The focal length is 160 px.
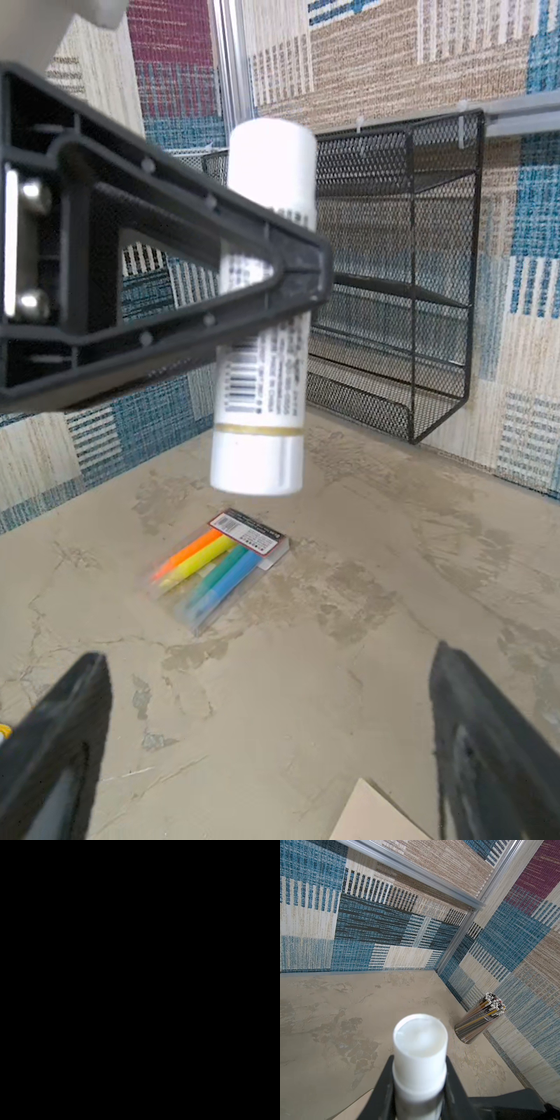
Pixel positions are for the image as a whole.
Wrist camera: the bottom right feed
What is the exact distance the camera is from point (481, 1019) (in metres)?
0.534

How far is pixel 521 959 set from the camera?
0.612 m

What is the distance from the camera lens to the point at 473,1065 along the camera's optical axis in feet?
1.772

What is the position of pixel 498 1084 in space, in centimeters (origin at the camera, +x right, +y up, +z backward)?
(26.3, -32.7, -53.5)

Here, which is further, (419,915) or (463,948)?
(463,948)

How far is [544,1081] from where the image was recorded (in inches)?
23.01

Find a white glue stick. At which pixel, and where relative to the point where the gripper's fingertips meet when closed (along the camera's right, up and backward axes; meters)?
(420,1046), offset (0.001, 0.024, 0.034)

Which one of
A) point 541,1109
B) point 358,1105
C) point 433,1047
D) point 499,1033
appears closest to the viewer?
point 433,1047

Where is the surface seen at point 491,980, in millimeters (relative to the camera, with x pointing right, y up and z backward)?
(324, 0, -706)

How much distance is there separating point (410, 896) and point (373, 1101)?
1.896 ft

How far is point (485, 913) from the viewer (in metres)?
0.710

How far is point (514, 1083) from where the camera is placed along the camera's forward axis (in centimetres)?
56.9

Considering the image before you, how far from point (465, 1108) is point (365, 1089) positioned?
1.232 ft

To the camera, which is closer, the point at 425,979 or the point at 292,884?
the point at 292,884

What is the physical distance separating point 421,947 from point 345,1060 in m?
0.525

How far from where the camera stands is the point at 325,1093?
1.054 feet

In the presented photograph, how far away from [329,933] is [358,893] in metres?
0.150

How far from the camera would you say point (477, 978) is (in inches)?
29.91
